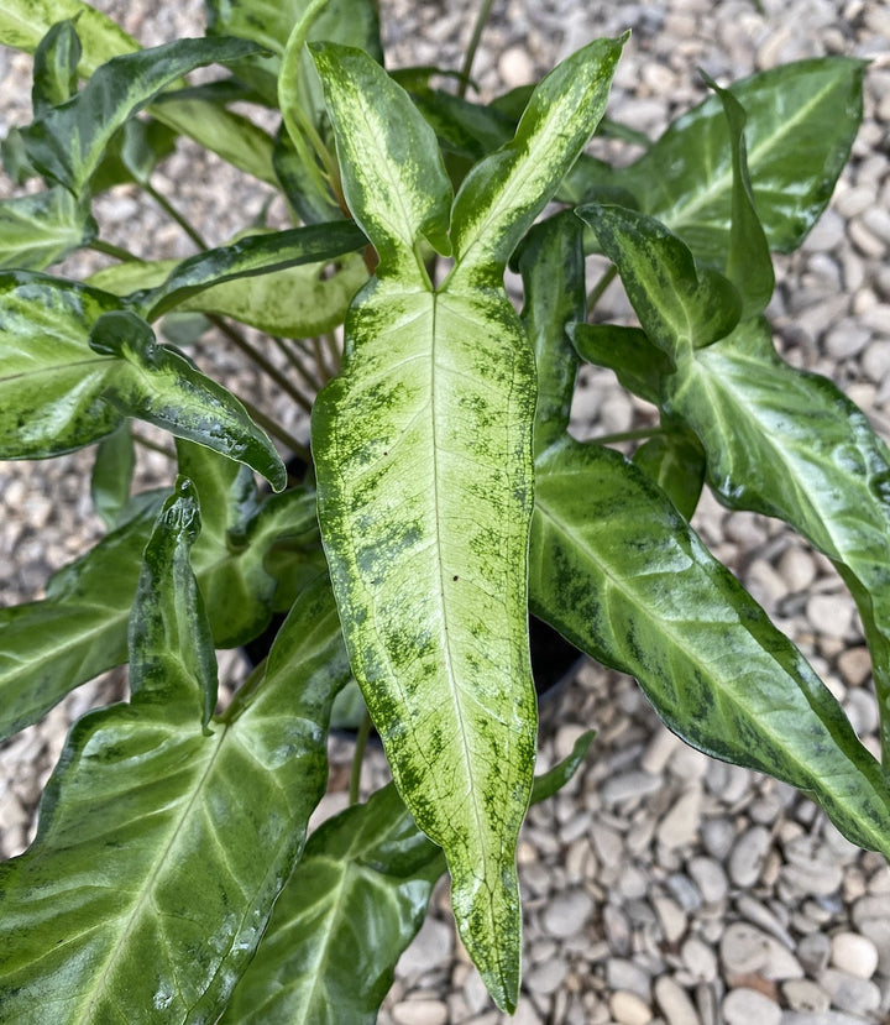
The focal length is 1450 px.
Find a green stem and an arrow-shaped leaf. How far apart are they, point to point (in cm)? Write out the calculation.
Green stem: pixel (261, 361), depth ≈ 39.3 cm
Arrow-shaped leaf: pixel (446, 472), depth ≈ 25.8 cm
Gap in the image plane ≈ 6.1 cm
Depth gap = 39.3 - 25.8 = 13.5 cm
Total distance = sqrt(gap in the image plane^2 + depth gap^2) = sqrt(6.1^2 + 13.5^2) = 14.8 cm
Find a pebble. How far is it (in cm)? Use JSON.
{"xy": [748, 856], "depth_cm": 40.4}
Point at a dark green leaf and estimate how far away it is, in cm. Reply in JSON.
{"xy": [347, 913], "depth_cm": 31.4}
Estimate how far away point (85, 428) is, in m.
0.285
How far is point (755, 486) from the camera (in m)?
0.303
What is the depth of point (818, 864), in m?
0.401
